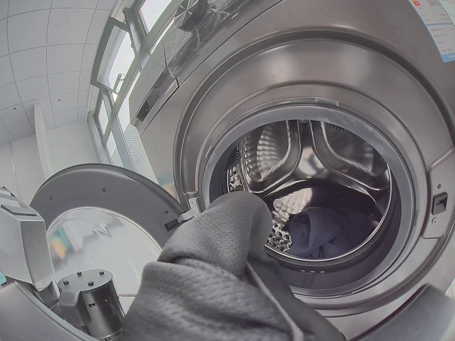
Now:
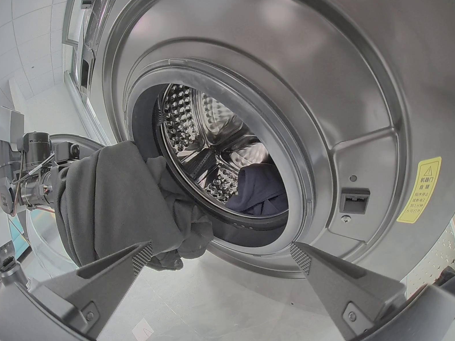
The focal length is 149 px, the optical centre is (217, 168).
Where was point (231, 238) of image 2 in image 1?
[311, 284]
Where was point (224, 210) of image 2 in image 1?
[292, 258]
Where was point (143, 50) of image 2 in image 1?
[268, 83]
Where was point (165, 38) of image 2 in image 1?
[304, 76]
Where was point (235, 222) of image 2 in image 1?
[304, 269]
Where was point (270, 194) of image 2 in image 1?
[330, 236]
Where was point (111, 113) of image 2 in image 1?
[177, 151]
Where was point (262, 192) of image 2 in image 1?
[326, 235]
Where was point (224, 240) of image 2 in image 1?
[304, 289]
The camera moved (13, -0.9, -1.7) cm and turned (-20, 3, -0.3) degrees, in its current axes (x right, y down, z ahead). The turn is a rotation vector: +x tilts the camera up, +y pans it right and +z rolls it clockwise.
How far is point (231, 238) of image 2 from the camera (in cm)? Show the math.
Same point in image 1: (311, 284)
Lens distortion: too large to triangulate
Depth by eye ≈ 28.4 cm
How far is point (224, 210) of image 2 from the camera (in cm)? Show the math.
Same point in image 1: (292, 258)
Lens distortion: too large to triangulate
Depth by eye ≈ 35.5 cm
